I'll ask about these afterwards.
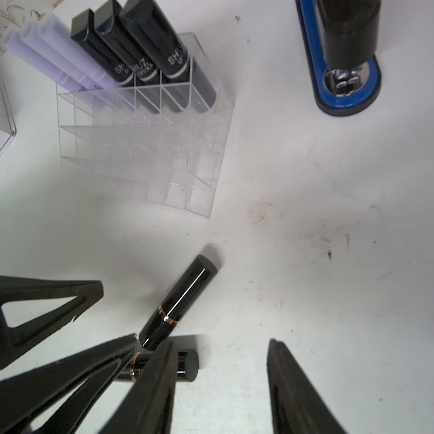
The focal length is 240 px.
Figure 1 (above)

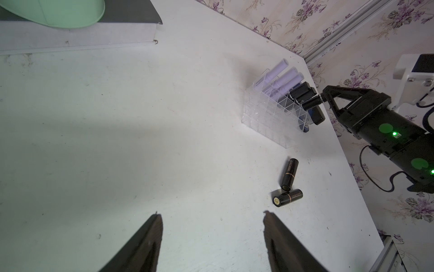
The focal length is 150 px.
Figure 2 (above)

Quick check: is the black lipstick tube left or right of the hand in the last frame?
right

